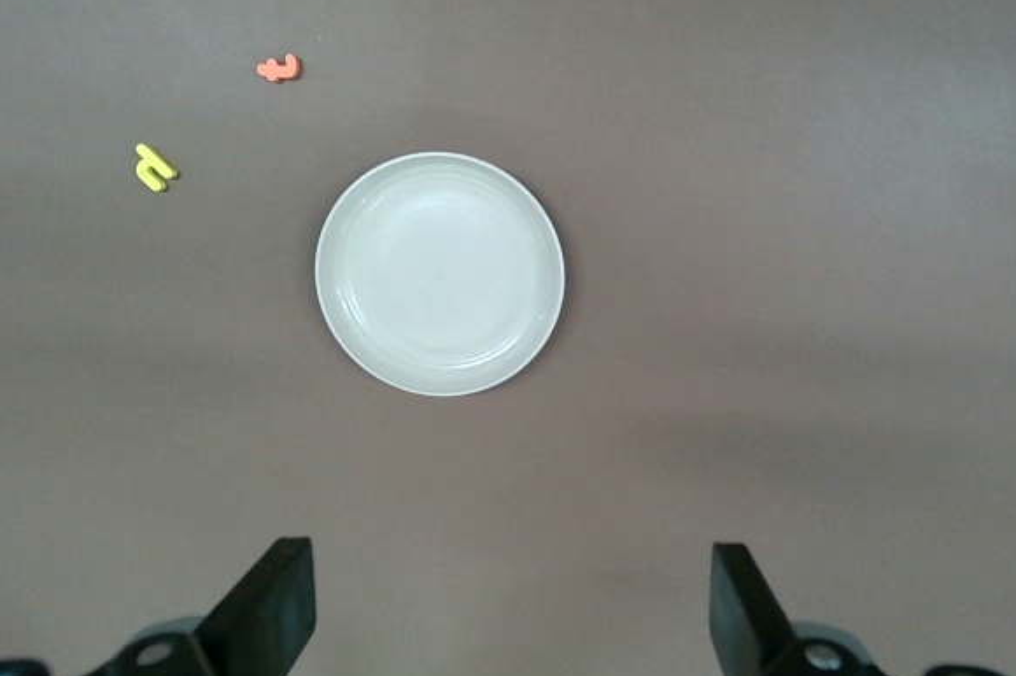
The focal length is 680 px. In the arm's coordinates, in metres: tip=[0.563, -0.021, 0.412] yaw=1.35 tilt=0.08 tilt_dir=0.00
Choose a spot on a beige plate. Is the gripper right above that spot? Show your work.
Beige plate: pixel (438, 274)
Where the gripper would land: (536, 289)
Offset right in the picture ≈ -0.081 m
Offset up in the picture ≈ 0.014 m
Picture right, in the arm's axes = (cos(yaw), sin(yaw)) = (cos(1.35), sin(1.35)) = (0.219, 0.976)
Picture up, in the arm's axes = (-sin(yaw), cos(yaw)) = (-0.976, 0.219)
Move = offset right * picture right + offset up * picture up = -0.081 * (0.219, 0.976) + 0.014 * (-0.976, 0.219) = (-0.031, -0.076) m
Goal = tip + move = (0.563, -0.021) + (-0.031, -0.076) = (0.532, -0.097) m
Distance to move = sqrt((-0.031)^2 + (-0.076)^2) = 0.082 m
Lined up (within 0.02 m)? 0.082 >= 0.02, so no
